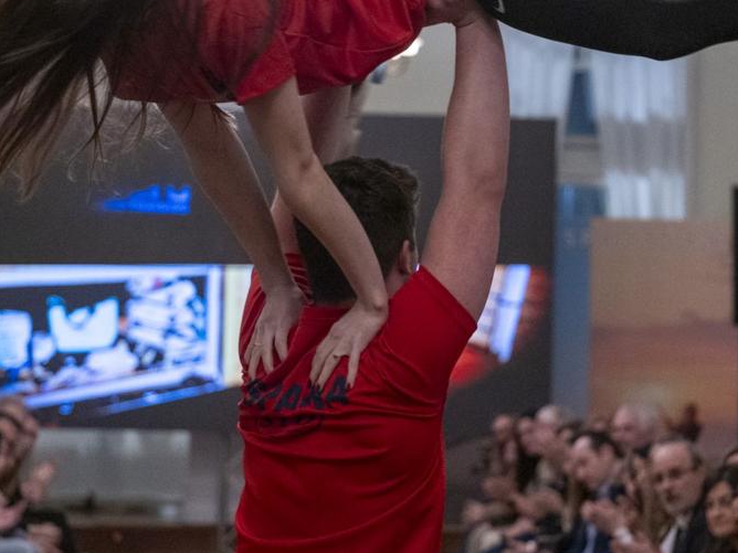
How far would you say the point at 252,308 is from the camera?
2.38 metres

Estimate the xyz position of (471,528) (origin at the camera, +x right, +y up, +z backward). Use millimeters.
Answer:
(553, -1362, -10393)

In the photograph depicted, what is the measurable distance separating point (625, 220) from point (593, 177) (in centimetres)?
274

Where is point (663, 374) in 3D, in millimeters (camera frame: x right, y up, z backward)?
(1856, -620, -12111)

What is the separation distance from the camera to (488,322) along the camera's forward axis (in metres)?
11.5

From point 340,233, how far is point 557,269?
11663mm

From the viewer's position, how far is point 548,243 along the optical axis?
37.4ft

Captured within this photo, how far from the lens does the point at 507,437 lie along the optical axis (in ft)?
33.1

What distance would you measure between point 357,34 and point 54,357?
29.6 feet

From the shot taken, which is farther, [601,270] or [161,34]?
[601,270]

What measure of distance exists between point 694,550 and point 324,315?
4221 mm

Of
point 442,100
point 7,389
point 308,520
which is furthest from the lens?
point 442,100

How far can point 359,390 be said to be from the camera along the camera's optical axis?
81.7 inches

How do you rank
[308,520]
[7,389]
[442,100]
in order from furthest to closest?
1. [442,100]
2. [7,389]
3. [308,520]

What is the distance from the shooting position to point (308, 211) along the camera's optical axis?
2.14 m

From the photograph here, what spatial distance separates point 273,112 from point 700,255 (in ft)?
34.4

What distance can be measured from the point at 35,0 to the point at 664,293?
1046 cm

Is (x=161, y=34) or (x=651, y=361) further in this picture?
(x=651, y=361)

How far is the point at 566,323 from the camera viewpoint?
13.7 meters

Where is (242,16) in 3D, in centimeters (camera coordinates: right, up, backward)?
(-14, 29, -211)

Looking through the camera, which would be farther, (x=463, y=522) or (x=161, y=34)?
(x=463, y=522)

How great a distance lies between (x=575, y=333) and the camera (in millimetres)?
13722

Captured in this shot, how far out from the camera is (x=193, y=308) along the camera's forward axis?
1109 centimetres
